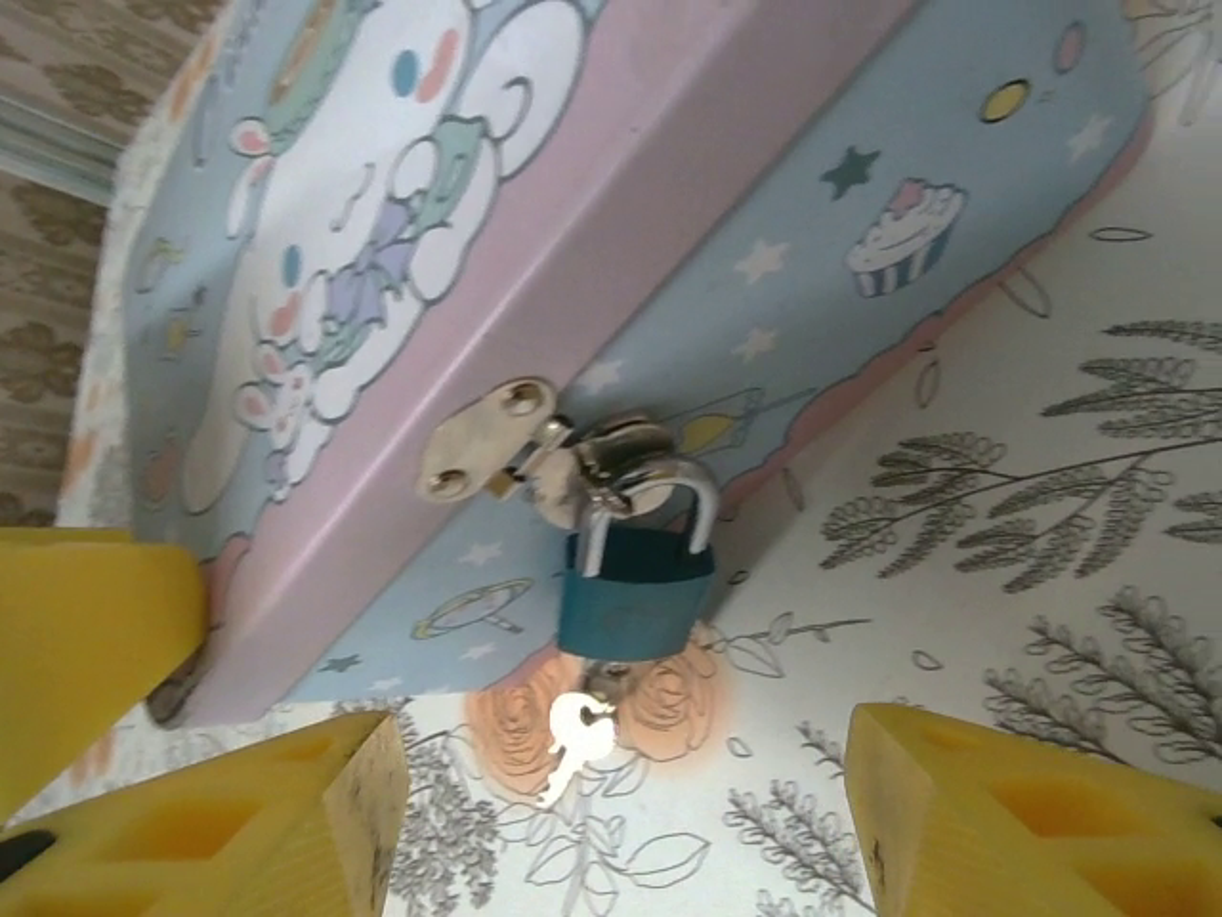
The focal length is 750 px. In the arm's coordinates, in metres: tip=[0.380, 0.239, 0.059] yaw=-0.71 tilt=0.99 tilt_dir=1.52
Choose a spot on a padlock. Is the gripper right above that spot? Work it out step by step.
Padlock: pixel (636, 585)
Spot straight below the gripper: (805, 723)
Gap right in the image ≈ -0.010 m
Gap up in the image ≈ 0.021 m
Image right, in the arm's axes = (cos(yaw), sin(yaw)) = (cos(-0.71), sin(-0.71)) = (0.758, -0.652)
Image up, in the arm's axes = (-sin(yaw), cos(yaw)) = (0.652, 0.758)
Move = gap right · image right + gap up · image up = -0.010 · (0.758, -0.652) + 0.021 · (0.652, 0.758) = (0.006, 0.022) m
Target = tip + move = (0.380, 0.239) + (0.006, 0.022) = (0.386, 0.261) m
Distance to move = √(0.006² + 0.022²) = 0.023 m
Lined up (within 0.02 m)? 0.023 ≥ 0.02, so no
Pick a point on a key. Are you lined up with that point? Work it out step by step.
Key: pixel (575, 738)
Spot straight below the gripper: (805, 723)
Gap right in the image ≈ -0.054 m
Gap up in the image ≈ -0.004 m
Image right, in the arm's axes = (cos(yaw), sin(yaw)) = (cos(-0.71), sin(-0.71)) = (0.758, -0.652)
Image up, in the arm's axes = (-sin(yaw), cos(yaw)) = (0.652, 0.758)
Move = gap right · image right + gap up · image up = -0.054 · (0.758, -0.652) + (-0.004) · (0.652, 0.758) = (-0.044, 0.032) m
Target = tip + move = (0.380, 0.239) + (-0.044, 0.032) = (0.336, 0.271) m
Distance to move = √((-0.044)² + 0.032²) = 0.054 m
Lined up (within 0.02 m)? 0.054 ≥ 0.02, so no
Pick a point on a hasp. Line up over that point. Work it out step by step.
Hasp: pixel (487, 436)
Spot straight below the gripper: (805, 723)
Gap right in the image ≈ -0.003 m
Gap up in the image ≈ 0.036 m
Image right, in the arm's axes = (cos(yaw), sin(yaw)) = (cos(-0.71), sin(-0.71)) = (0.758, -0.652)
Image up, in the arm's axes = (-sin(yaw), cos(yaw)) = (0.652, 0.758)
Move = gap right · image right + gap up · image up = -0.003 · (0.758, -0.652) + 0.036 · (0.652, 0.758) = (0.021, 0.029) m
Target = tip + move = (0.380, 0.239) + (0.021, 0.029) = (0.401, 0.268) m
Distance to move = √(0.021² + 0.029²) = 0.036 m
Lined up to begin with (within 0.02 m)? 0.036 ≥ 0.02, so no
